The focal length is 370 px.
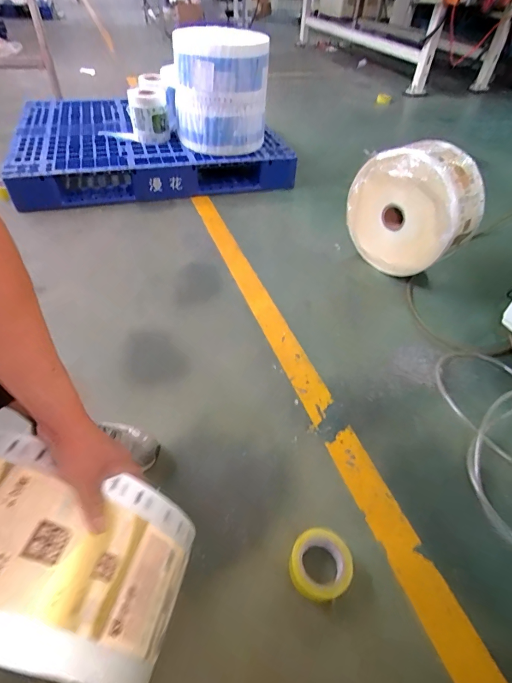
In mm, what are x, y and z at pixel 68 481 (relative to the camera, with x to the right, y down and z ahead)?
(-206, 154, 403)

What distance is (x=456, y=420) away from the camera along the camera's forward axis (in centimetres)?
90.1

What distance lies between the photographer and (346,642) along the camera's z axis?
0.632 m

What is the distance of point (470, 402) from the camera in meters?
0.973

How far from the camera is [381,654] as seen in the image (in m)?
0.620

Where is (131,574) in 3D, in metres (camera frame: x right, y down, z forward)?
(-0.140, 0.262, 0.414)

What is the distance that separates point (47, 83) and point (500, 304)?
2.482m

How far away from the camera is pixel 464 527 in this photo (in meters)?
0.750

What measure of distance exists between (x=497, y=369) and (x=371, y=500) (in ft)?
1.916

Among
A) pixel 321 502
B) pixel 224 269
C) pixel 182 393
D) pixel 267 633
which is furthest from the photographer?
pixel 224 269

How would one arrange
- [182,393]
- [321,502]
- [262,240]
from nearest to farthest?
[321,502] < [182,393] < [262,240]

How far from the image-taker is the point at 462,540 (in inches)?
28.75

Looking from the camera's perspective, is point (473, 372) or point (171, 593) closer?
point (171, 593)

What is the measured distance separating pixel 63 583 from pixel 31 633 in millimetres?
42

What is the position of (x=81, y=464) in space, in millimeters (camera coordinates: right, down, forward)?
(-189, 133, 399)

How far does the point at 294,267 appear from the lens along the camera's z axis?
147.2 cm

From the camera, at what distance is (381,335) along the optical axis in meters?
1.183

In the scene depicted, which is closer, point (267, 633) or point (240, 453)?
point (267, 633)

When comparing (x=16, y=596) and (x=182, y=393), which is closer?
(x=16, y=596)

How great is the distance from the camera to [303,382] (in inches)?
39.07

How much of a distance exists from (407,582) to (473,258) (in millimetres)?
967

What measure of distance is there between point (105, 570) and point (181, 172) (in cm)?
150.4

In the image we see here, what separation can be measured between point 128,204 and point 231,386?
1044mm
